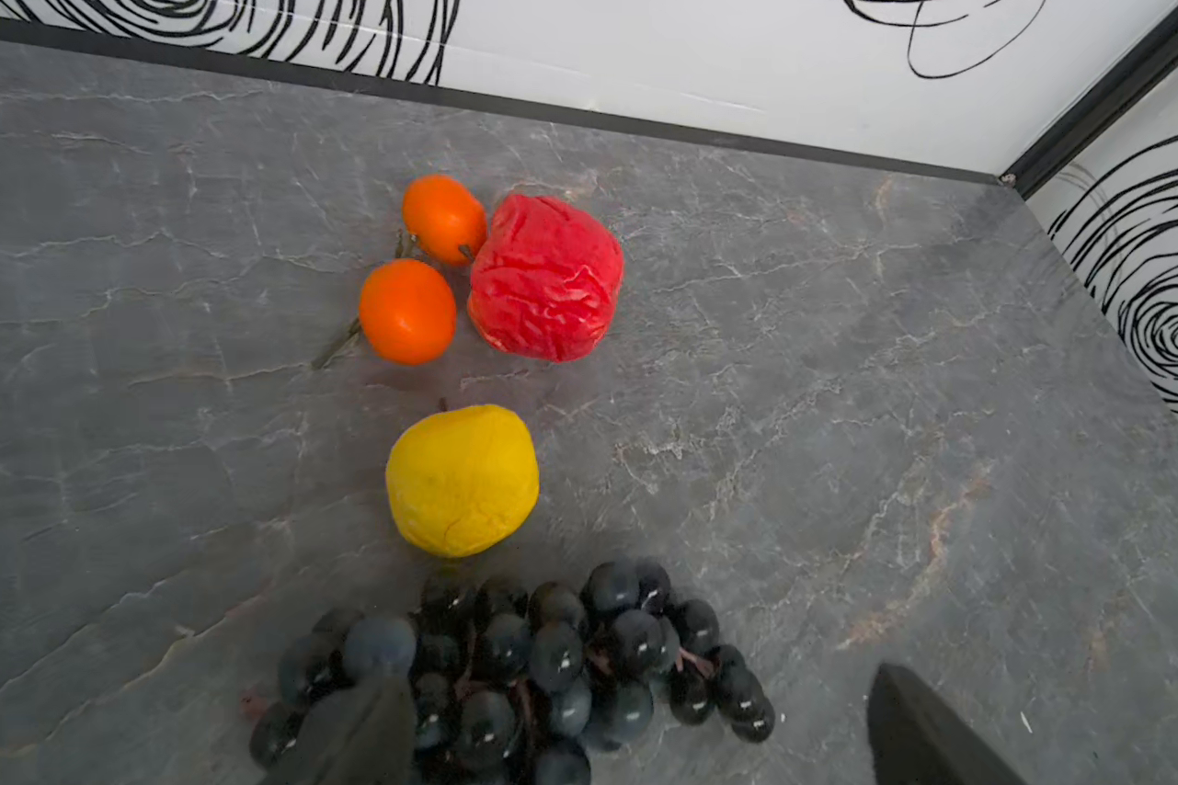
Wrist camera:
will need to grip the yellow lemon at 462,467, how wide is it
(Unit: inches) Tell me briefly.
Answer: I'd estimate 2.1 inches.
